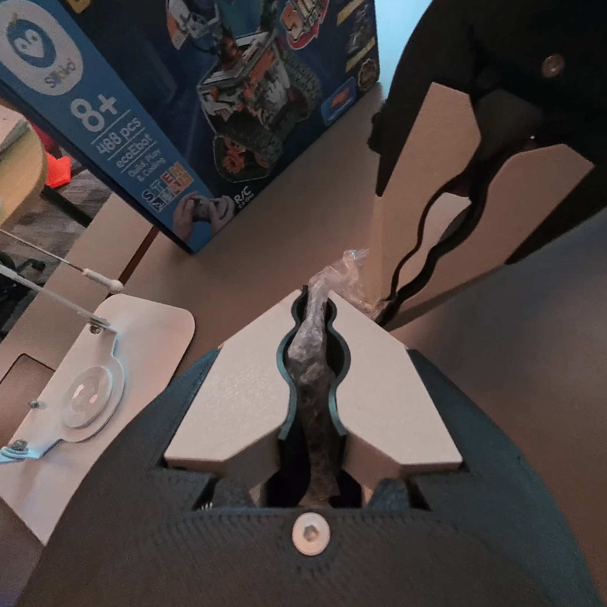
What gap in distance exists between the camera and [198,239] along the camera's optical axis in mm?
362

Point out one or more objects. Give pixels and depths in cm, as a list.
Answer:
- blue robot-kit box (185, 95): 27.3 cm

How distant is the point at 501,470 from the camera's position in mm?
59

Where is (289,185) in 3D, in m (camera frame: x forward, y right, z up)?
(0.364, -0.015, 0.134)

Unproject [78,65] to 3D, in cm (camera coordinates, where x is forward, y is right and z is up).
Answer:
(22.5, -15.2, 16.1)

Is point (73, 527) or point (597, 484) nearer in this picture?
point (73, 527)

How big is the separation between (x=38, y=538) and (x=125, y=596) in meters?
0.34

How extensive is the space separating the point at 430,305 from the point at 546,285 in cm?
12.6

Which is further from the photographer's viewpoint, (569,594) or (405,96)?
(405,96)

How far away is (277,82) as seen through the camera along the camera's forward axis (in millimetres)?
315

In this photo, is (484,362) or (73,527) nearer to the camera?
(73,527)

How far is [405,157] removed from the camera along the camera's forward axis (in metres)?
0.12

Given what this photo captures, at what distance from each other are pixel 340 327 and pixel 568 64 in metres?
0.11

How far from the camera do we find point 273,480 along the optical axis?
0.593ft

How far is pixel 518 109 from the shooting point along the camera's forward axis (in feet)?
0.37

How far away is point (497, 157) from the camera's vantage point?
0.12 meters

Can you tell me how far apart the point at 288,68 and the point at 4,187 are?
0.26 m

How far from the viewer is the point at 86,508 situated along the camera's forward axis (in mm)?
55
